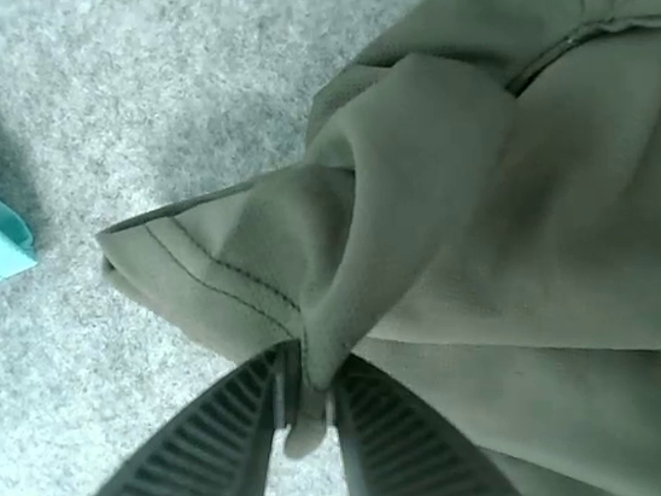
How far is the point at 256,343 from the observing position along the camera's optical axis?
139 mm

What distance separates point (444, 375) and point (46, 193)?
12.1 centimetres

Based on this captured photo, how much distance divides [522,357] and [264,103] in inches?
3.78

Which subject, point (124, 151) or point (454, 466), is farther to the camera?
point (124, 151)

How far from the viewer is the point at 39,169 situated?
153mm

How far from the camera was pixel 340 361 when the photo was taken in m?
0.124

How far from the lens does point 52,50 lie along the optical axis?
0.469ft

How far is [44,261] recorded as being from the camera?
162 millimetres

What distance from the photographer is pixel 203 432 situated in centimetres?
9.8

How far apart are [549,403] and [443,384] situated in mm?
28

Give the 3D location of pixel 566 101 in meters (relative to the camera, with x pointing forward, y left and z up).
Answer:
(0.132, -0.056, 0.035)

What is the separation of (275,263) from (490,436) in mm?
76

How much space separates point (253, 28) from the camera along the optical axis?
14.1 centimetres

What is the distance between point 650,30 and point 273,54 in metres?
0.090

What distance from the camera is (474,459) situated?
91mm

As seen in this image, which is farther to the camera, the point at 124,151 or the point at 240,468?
the point at 124,151

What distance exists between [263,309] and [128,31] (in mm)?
78

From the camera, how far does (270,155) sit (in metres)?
0.151

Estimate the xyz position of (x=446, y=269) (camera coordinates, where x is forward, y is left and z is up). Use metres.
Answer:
(0.136, -0.029, -0.005)

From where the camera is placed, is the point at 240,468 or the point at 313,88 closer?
the point at 240,468

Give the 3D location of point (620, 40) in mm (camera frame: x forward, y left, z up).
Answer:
(128, -67, 48)
